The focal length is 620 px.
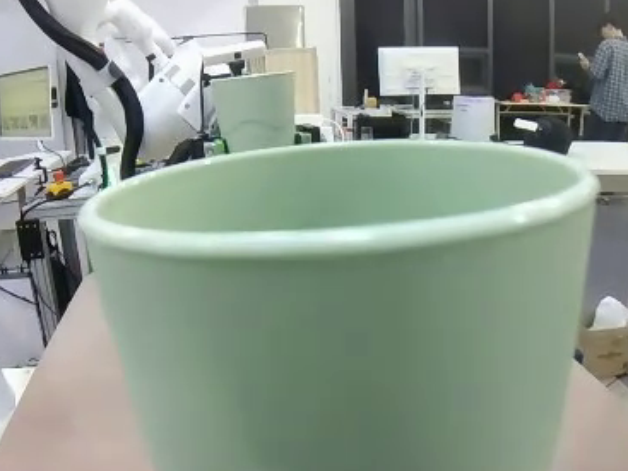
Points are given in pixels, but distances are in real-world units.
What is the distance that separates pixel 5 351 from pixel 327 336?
2.65 meters

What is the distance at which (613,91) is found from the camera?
13.970 ft

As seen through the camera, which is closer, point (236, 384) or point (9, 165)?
point (236, 384)

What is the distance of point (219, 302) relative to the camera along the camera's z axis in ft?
0.20

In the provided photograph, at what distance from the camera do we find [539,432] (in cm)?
7.5

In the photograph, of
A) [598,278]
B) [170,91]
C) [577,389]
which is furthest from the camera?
[598,278]

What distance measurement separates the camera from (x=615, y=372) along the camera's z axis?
7.352 feet

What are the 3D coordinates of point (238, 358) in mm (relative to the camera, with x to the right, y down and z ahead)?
(-8, 13, 62)

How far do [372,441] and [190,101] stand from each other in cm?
72.6

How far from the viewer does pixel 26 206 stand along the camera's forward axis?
7.216 ft

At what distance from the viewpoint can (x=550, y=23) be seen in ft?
20.43

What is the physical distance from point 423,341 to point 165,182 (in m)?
0.06

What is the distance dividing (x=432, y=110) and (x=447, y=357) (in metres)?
5.43

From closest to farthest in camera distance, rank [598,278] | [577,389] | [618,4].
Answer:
[577,389], [598,278], [618,4]

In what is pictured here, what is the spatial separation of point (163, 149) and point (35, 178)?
78.41 inches

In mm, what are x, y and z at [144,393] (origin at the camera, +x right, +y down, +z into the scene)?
(-22, 20, 74)

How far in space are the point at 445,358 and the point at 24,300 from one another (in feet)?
8.35

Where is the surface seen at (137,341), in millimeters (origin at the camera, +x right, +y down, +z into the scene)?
(-21, 12, 70)

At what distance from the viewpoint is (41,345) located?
2.32 m

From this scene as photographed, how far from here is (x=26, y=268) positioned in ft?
7.57

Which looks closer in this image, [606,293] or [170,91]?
[170,91]

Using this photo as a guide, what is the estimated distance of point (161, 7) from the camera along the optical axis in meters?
5.71

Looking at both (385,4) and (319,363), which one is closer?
(319,363)
